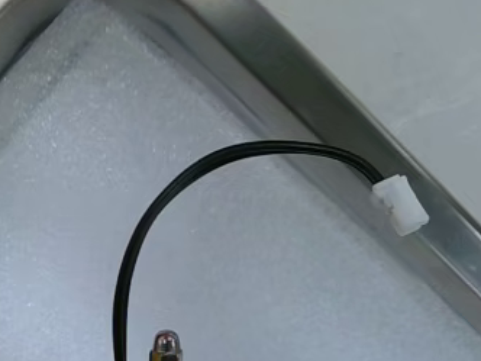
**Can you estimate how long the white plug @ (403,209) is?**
It's 1.3 cm long.

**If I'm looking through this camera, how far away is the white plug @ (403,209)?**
12.4 cm from the camera.

